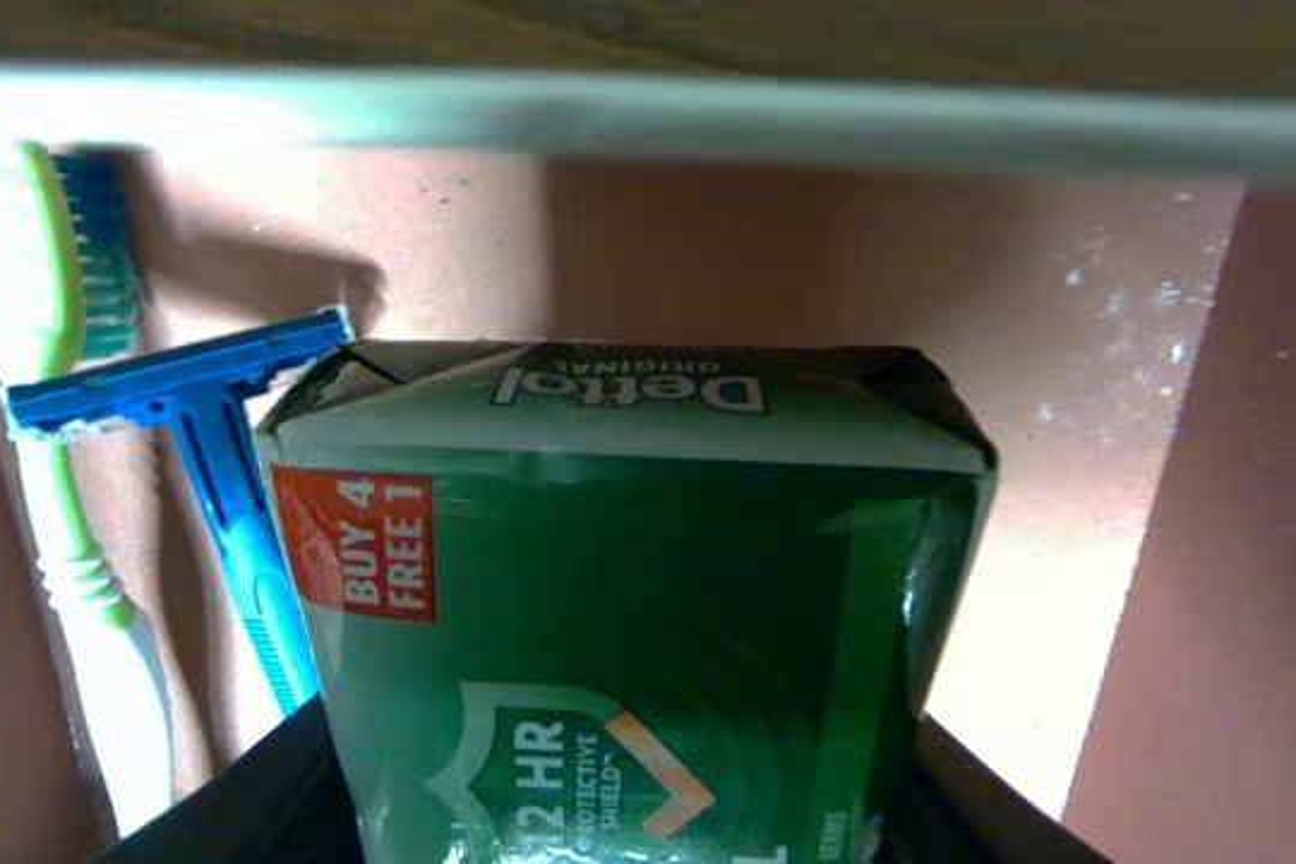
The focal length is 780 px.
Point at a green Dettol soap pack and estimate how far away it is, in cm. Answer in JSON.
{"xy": [625, 603], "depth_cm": 5.8}
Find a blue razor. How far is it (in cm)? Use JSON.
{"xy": [217, 457], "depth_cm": 10.1}
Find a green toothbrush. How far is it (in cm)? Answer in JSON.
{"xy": [61, 481], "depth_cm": 10.6}
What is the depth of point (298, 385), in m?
0.064
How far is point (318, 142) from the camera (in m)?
0.109
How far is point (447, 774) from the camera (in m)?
0.065
